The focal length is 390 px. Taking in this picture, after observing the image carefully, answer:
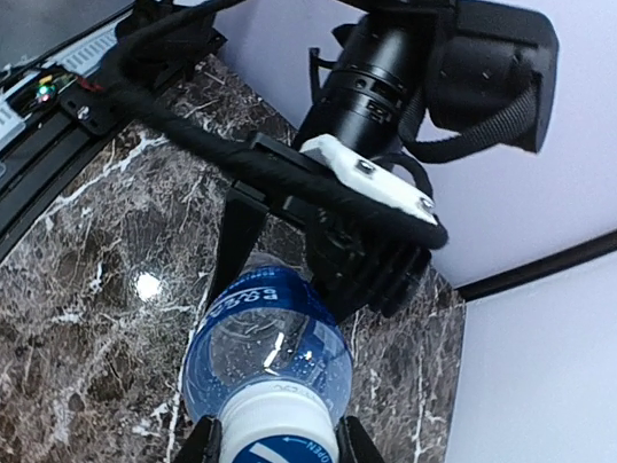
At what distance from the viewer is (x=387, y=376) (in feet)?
1.83

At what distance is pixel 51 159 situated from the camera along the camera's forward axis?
0.34 meters

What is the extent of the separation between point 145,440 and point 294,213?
283 mm

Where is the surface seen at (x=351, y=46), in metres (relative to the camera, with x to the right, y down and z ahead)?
(0.025, -0.103, 0.203)

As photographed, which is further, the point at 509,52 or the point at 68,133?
the point at 68,133

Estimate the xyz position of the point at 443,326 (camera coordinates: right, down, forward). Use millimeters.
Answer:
(260, 180, 713)

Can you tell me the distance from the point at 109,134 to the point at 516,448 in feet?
2.49

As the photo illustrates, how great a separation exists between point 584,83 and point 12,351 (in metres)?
0.76

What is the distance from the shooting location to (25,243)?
29.6 centimetres

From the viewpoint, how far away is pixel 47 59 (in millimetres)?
362

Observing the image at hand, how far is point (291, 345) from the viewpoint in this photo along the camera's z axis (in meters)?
0.12

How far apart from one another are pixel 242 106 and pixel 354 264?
0.50m

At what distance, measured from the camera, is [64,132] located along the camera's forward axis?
1.187ft

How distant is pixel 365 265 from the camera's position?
0.11 meters

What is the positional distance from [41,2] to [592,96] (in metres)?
0.79

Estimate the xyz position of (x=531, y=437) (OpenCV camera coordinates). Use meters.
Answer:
(0.380, 0.339, 0.526)

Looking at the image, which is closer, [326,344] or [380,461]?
[380,461]

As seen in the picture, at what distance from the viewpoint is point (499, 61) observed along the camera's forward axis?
0.16m

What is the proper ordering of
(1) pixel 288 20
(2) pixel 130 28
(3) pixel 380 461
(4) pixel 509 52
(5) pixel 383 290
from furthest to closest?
(1) pixel 288 20, (2) pixel 130 28, (4) pixel 509 52, (5) pixel 383 290, (3) pixel 380 461

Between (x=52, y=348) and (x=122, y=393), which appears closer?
(x=52, y=348)

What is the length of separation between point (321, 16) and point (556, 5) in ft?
1.10

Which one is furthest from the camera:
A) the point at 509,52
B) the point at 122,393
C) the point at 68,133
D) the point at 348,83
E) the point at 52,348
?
the point at 68,133

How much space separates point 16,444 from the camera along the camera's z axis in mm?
230
